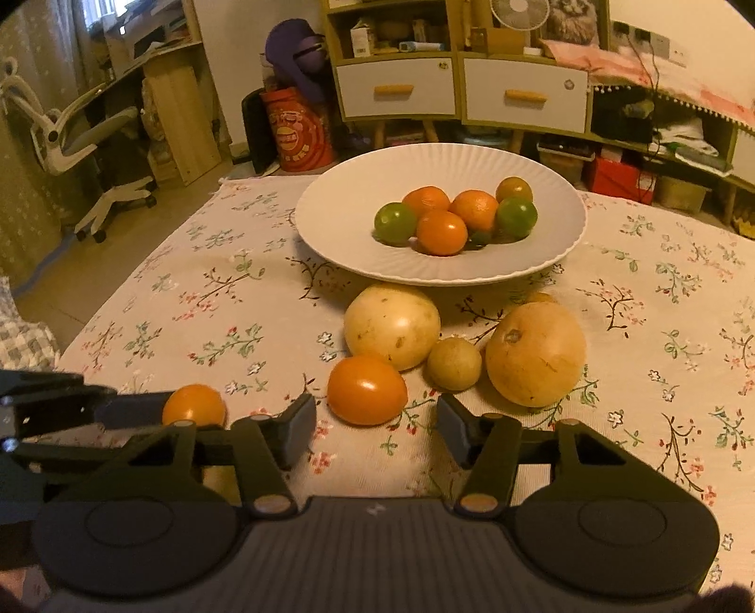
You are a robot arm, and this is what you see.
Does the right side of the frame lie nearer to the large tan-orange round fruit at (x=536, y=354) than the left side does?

yes

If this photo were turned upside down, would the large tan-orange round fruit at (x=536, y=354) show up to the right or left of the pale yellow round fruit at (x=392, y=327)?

left

